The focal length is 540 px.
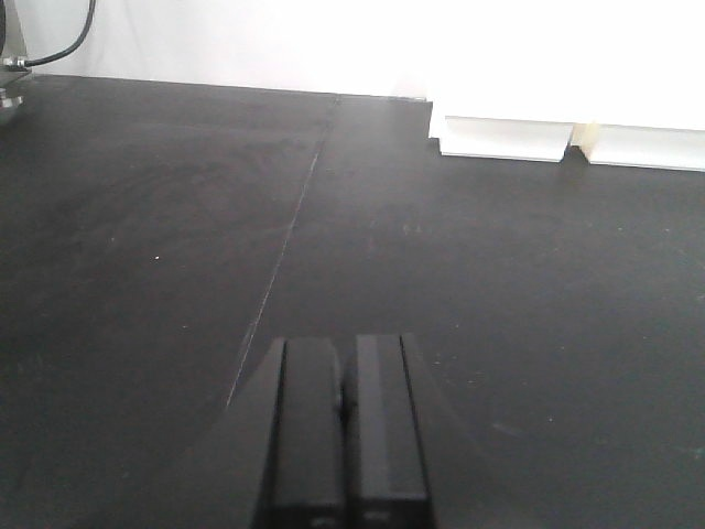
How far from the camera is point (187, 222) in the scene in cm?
46.5

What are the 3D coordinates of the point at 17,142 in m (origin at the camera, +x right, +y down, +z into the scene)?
(-0.352, -0.104, 0.595)

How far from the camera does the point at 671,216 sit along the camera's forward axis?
50.3 cm

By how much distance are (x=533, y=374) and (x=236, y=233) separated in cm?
25.2

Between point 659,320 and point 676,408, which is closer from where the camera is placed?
point 676,408

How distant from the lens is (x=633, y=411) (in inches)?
12.13

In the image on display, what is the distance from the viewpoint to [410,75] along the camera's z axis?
77.0 cm

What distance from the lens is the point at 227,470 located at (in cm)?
7.1

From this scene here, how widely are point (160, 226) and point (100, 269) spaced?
0.068 m

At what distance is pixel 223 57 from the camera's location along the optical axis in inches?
30.94

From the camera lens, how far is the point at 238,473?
7.0cm

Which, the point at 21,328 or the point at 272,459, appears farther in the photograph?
the point at 21,328

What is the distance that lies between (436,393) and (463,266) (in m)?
0.338

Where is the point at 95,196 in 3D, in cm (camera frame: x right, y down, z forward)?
(-22.3, -3.8, 49.7)

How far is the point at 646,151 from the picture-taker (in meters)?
0.575

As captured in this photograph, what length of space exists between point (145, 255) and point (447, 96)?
1.091 feet

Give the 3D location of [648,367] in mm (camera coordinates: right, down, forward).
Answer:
(189, 79, 338)

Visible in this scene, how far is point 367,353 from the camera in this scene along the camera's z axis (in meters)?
0.102

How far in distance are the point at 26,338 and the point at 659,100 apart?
579mm

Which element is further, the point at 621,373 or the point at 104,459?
the point at 621,373

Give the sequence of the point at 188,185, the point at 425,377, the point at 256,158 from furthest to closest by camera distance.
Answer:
the point at 256,158 > the point at 188,185 > the point at 425,377

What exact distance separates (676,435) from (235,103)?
613 millimetres

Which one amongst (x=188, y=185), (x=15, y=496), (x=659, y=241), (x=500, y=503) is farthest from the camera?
(x=188, y=185)
